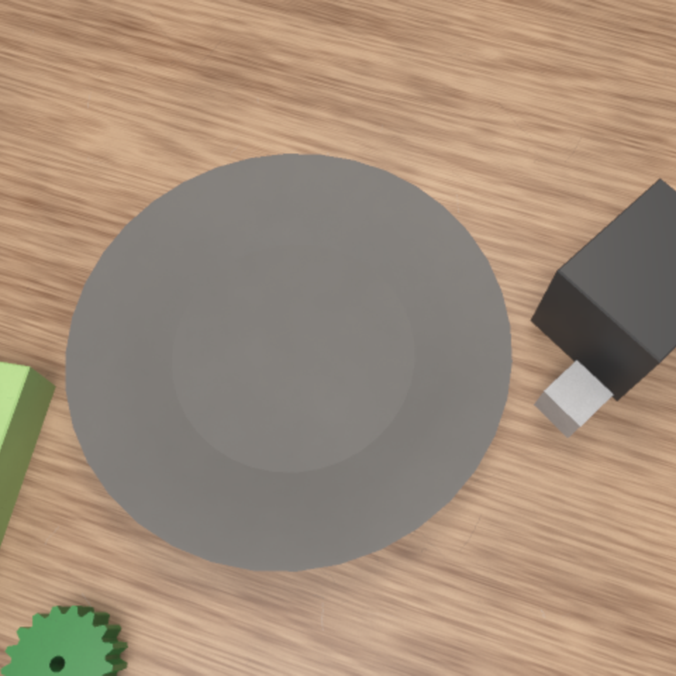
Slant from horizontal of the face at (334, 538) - 22 deg
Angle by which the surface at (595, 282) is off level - 0 deg
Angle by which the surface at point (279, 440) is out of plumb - 90 deg
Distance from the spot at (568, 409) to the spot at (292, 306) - 0.14 meters
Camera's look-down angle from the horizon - 68 deg
